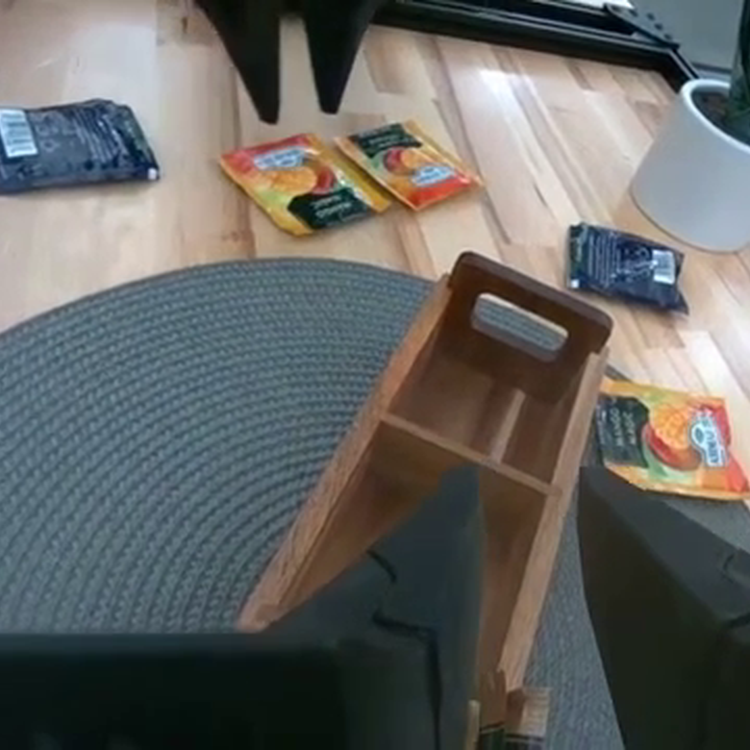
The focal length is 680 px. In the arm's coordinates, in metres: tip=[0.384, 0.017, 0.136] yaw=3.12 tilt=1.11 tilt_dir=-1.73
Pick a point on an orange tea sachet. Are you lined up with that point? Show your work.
Orange tea sachet: pixel (292, 176)
Spot straight below the gripper: (384, 732)
Error right in the picture ≈ -0.080 m
Error up in the picture ≈ 0.276 m
Picture right, in the arm's axes = (cos(yaw), sin(yaw)) = (cos(3.12), sin(3.12)) = (-1.000, 0.022)
Picture up, in the arm's axes = (-sin(yaw), cos(yaw)) = (-0.022, -1.000)
Move = error right · picture right + error up · picture up = -0.080 · (-1.000, 0.022) + 0.276 · (-0.022, -1.000) = (0.074, -0.278) m
Target = tip + move = (0.384, 0.017) + (0.074, -0.278) = (0.458, -0.261) m
Distance to move = √(0.074² + (-0.278)²) = 0.288 m
Lined up (within 0.02 m)? 0.288 ≥ 0.02, so no
